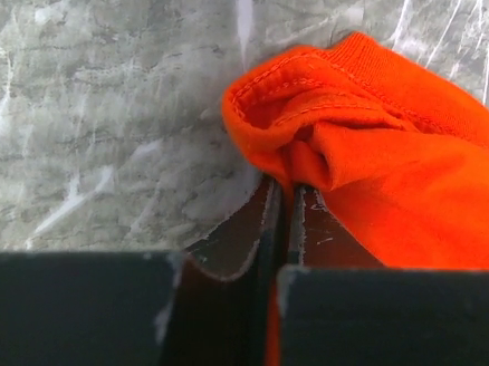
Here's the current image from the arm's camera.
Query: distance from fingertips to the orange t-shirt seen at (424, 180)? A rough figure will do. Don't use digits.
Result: Five centimetres.
